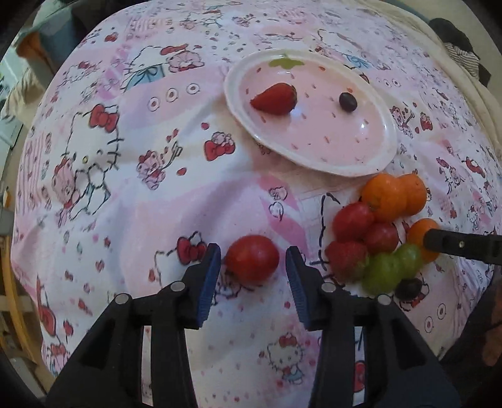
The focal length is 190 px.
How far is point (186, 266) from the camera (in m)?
0.120
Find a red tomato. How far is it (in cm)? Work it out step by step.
Position in the image: (251, 258)
Edges: (235, 275), (270, 240)
Apparent size = √((270 − 235)² + (275 − 240)²) = 49 px
Physical size ≈ 3.0 cm
Distance = focal length × physical size / apparent size = 190 × 3.0 / 49 = 11.6 cm
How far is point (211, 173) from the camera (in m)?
0.146
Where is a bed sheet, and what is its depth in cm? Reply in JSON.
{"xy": [138, 167], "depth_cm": 15.4}
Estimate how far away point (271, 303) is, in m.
0.123
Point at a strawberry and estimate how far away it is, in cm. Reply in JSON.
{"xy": [278, 99], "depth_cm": 16.8}
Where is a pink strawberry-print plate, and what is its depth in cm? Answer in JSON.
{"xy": [319, 136], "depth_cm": 18.3}
